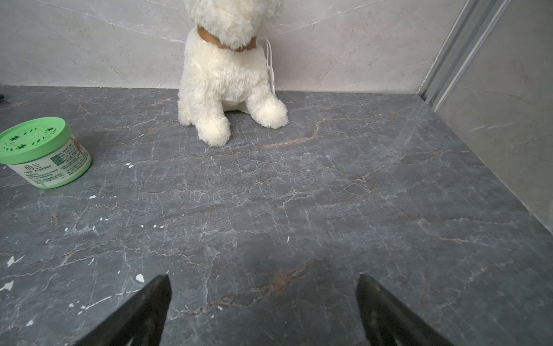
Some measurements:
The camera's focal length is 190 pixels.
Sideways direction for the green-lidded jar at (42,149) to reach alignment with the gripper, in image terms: right.
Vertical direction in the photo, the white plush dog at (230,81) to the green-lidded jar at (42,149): down.
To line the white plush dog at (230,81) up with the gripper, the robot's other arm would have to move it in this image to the right.
